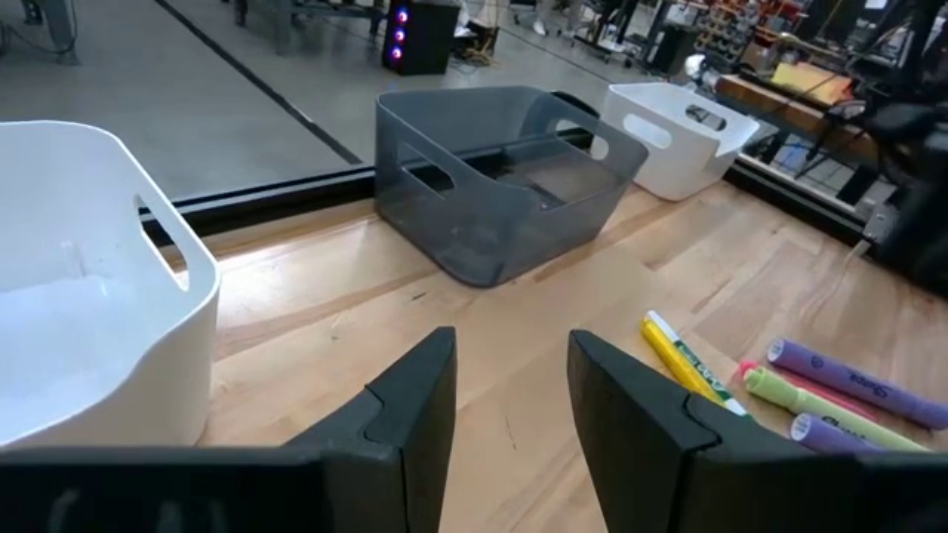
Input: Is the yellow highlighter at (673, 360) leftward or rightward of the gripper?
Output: right
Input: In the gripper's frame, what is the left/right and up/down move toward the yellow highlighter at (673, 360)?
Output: It's 11.6 centimeters right and 10.5 centimeters down in the gripper's frame.
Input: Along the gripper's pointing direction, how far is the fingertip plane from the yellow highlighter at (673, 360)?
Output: 17.4 centimeters in the pointing direction.
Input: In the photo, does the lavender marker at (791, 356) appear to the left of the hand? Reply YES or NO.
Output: NO
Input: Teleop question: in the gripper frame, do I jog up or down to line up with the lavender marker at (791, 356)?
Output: To aim directly at the lavender marker at (791, 356), the end effector must shift, in its own frame, down.
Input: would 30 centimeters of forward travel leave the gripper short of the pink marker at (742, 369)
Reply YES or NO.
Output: NO
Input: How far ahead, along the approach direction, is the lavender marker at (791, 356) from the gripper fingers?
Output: 19.8 centimeters in the pointing direction.
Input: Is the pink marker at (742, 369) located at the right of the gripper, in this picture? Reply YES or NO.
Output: YES
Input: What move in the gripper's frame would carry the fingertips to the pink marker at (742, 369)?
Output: Using the gripper's own axes, the move from the fingertips to the pink marker at (742, 369) is 17.2 centimeters right, 12.1 centimeters down and 18.9 centimeters forward.
